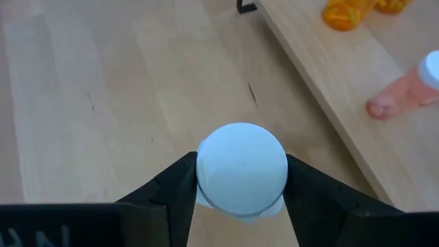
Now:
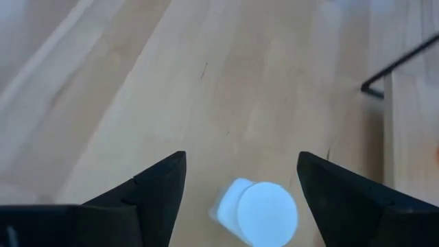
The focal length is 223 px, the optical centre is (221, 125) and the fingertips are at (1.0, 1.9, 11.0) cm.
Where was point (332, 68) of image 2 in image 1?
[202, 12]
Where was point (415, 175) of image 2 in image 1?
[318, 54]
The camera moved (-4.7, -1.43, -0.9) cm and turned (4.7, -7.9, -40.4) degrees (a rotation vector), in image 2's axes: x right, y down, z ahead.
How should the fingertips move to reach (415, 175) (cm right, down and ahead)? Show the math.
In image 1: (318, 54)
Lens distortion: small
With the camera's turn undone = (318, 54) rotated by (-4.7, 7.9, 40.4) degrees = (373, 163)
Shift in x = 373 − 415 = -42 px
Pixels from centre = 373 − 221 = 152 px
Depth = (focal length × move right − pixels from centre × move ahead) ÷ shift = (223 × (-4.7) − 152 × (-0.9)) ÷ (-42) = (-1048.1 − (-136.8)) ÷ (-42) = -911.3 ÷ (-42) = 21.7 cm
Right of the camera ≈ 19.2 cm
Down from the camera ≈ 5.0 cm
From the fingertips = (right, down, depth) − fingertips = (19.2, 5.0, 21.7) − (1.0, 1.9, 11.0) = (18.2, 3.1, 10.7) cm
Would the fingertips close on that exact spot? no
